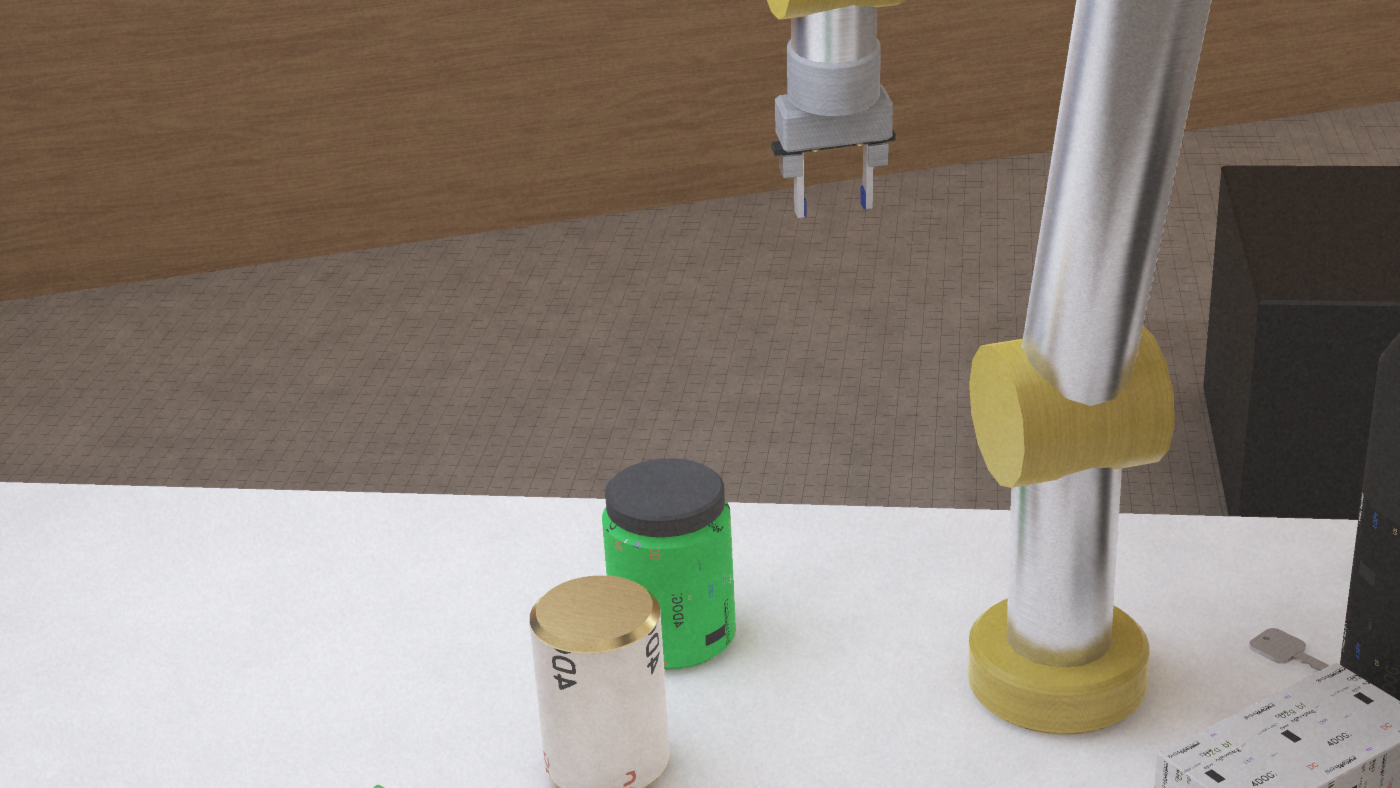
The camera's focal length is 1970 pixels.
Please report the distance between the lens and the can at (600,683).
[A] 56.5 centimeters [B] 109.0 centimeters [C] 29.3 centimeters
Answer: [B] 109.0 centimeters
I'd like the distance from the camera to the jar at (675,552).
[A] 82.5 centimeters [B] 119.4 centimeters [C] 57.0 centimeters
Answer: [B] 119.4 centimeters
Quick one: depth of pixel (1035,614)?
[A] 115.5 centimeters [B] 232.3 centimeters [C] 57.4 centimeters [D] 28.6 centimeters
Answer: [A] 115.5 centimeters
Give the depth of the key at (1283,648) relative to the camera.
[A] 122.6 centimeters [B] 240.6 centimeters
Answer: [A] 122.6 centimeters
